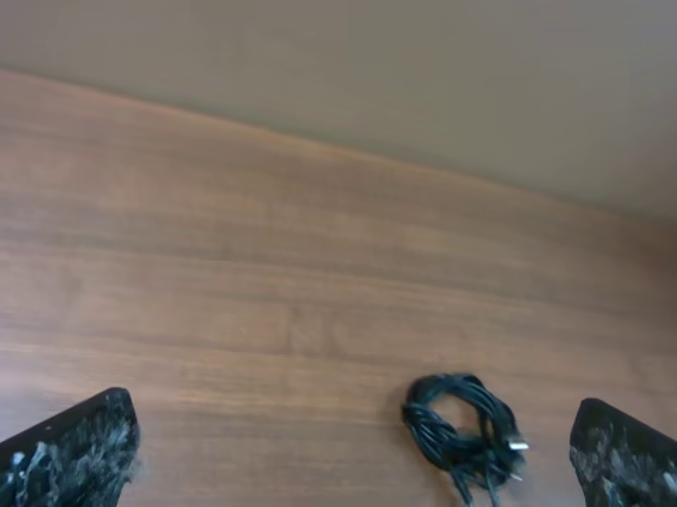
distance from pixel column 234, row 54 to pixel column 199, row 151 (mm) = 125
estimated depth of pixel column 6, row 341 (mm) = 309
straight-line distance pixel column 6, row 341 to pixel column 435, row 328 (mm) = 331
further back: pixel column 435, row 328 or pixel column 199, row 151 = pixel column 199, row 151
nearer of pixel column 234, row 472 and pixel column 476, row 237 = pixel column 234, row 472
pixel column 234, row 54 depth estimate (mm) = 534
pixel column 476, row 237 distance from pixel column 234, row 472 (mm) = 383
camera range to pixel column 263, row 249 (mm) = 435
